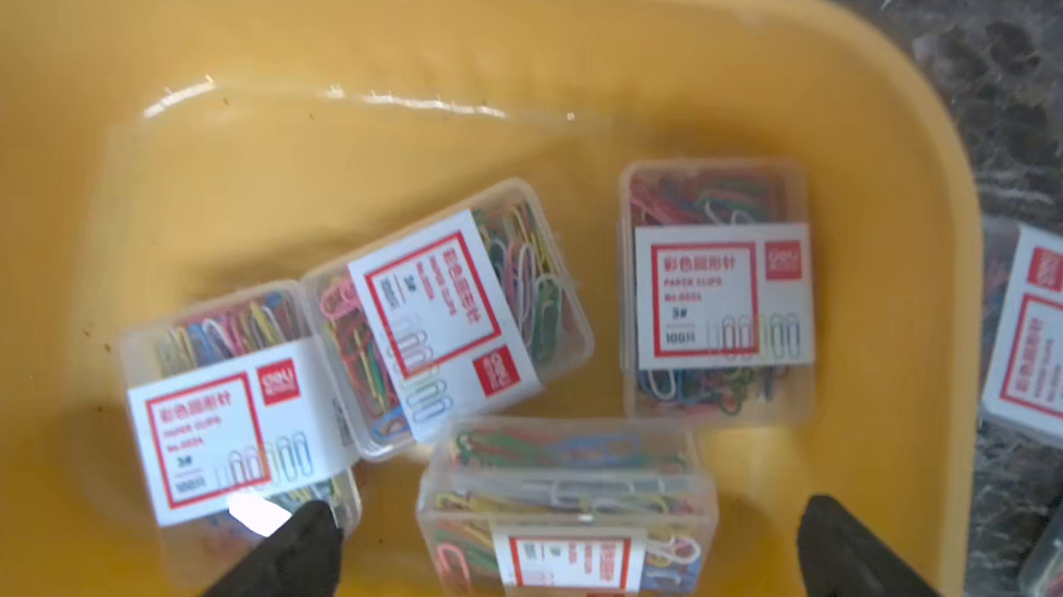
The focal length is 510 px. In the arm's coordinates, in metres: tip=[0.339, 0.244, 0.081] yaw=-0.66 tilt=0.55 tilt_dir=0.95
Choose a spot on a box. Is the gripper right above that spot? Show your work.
Box: at (564, 511)
Where the gripper would land: (575, 475)
Gap right in the image ≈ -0.003 m
Gap up in the image ≈ -0.007 m
Image right, in the arm's axes = (cos(yaw), sin(yaw)) = (cos(-0.66), sin(-0.66)) = (0.790, -0.613)
Image up, in the arm's axes = (-sin(yaw), cos(yaw)) = (0.613, 0.790)
Move = gap right × image right + gap up × image up = -0.003 × (0.790, -0.613) + (-0.007) × (0.613, 0.790) = (-0.007, -0.004) m
Goal = tip + move = (0.339, 0.244) + (-0.007, -0.004) = (0.332, 0.240) m
Length of the move = √((-0.007)² + (-0.004)²) = 0.008 m
Lined up (within 0.02 m)? 0.008 < 0.02, so yes
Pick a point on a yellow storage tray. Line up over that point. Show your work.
Yellow storage tray: at (151, 108)
Where the gripper would land: (575, 475)
Gap right in the image ≈ -0.137 m
Gap up in the image ≈ 0.094 m
Image right, in the arm's axes = (cos(yaw), sin(yaw)) = (cos(-0.66), sin(-0.66)) = (0.790, -0.613)
Image up, in the arm's axes = (-sin(yaw), cos(yaw)) = (0.613, 0.790)
Move = gap right × image right + gap up × image up = -0.137 × (0.790, -0.613) + 0.094 × (0.613, 0.790) = (-0.051, 0.158) m
Goal = tip + move = (0.339, 0.244) + (-0.051, 0.158) = (0.288, 0.402) m
Length of the move = √((-0.051)² + 0.158²) = 0.166 m
Lined up to begin with (within 0.02 m)? 0.166 ≥ 0.02, so no
